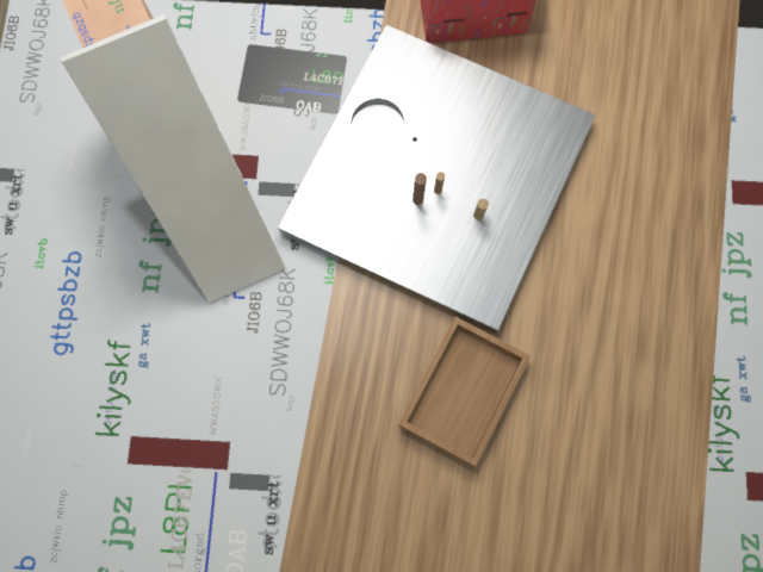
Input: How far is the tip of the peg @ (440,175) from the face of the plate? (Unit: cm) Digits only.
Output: 3.1
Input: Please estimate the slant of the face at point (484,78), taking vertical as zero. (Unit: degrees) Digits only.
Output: 90
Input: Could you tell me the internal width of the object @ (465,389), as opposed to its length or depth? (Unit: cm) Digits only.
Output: 5.5
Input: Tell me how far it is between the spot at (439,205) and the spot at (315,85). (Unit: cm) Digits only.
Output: 15.2
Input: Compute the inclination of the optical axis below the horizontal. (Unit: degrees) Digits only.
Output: 77
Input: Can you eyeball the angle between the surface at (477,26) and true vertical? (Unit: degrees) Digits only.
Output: 0
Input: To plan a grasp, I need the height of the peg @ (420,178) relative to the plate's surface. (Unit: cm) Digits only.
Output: 4.7
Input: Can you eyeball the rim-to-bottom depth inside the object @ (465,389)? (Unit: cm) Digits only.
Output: 1.2
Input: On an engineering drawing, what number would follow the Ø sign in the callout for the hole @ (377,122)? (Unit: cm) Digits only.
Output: 4.4
